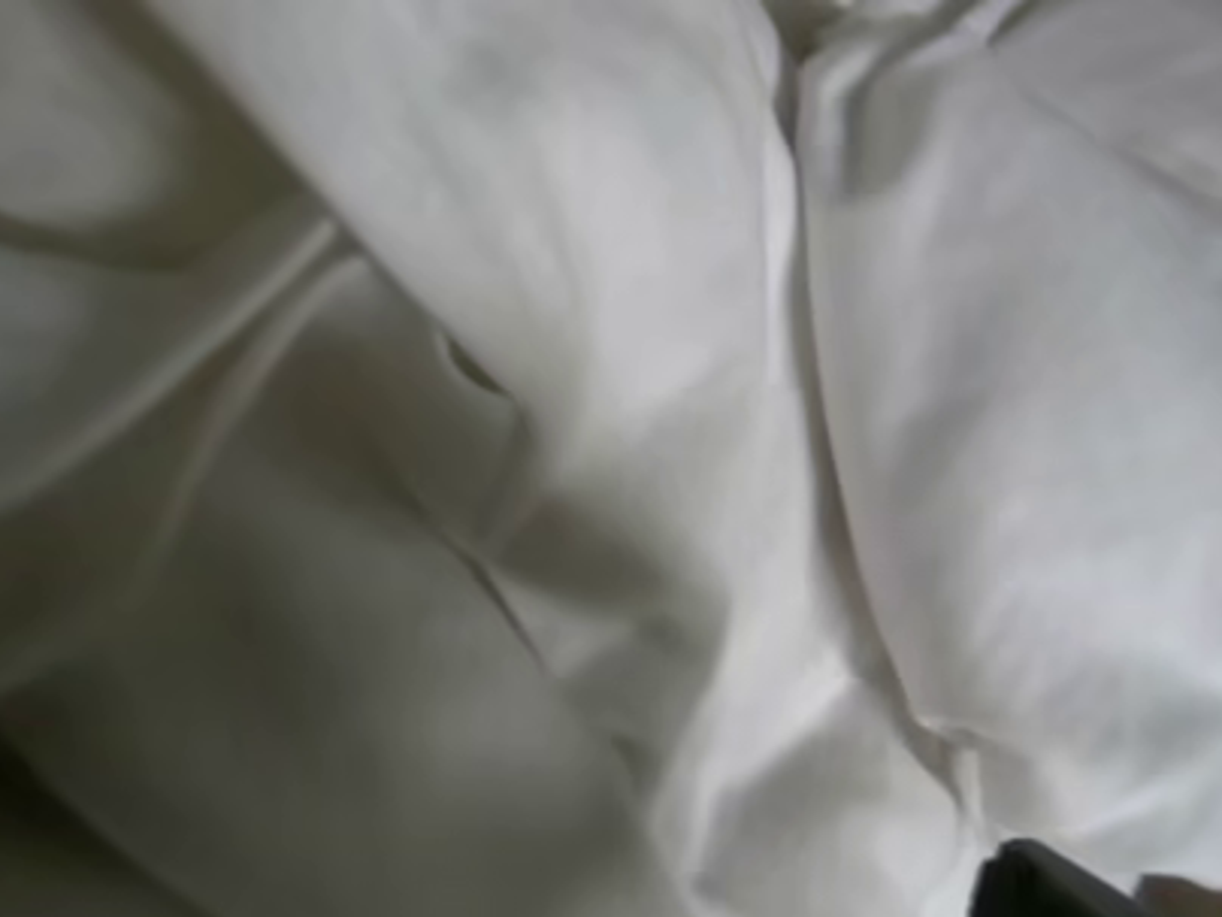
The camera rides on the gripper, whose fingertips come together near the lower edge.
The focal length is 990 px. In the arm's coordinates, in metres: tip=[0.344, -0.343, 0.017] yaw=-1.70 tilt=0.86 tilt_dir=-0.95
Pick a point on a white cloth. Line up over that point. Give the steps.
White cloth: pixel (373, 558)
Going straight down, the gripper lands at: (563, 880)
Offset right in the image ≈ -0.021 m
Offset up in the image ≈ 0.033 m
Image right, in the arm's axes = (cos(yaw), sin(yaw)) = (cos(-1.70), sin(-1.70)) = (-0.129, -0.992)
Image up, in the arm's axes = (-sin(yaw), cos(yaw)) = (0.992, -0.129)
Move = offset right × image right + offset up × image up = -0.021 × (-0.129, -0.992) + 0.033 × (0.992, -0.129) = (0.035, 0.017) m
New position = tip + move = (0.344, -0.343) + (0.035, 0.017) = (0.379, -0.326) m
Length of the move = √(0.035² + 0.017²) = 0.039 m
Lined up to begin with (within 0.02 m)? 0.039 ≥ 0.02, so no
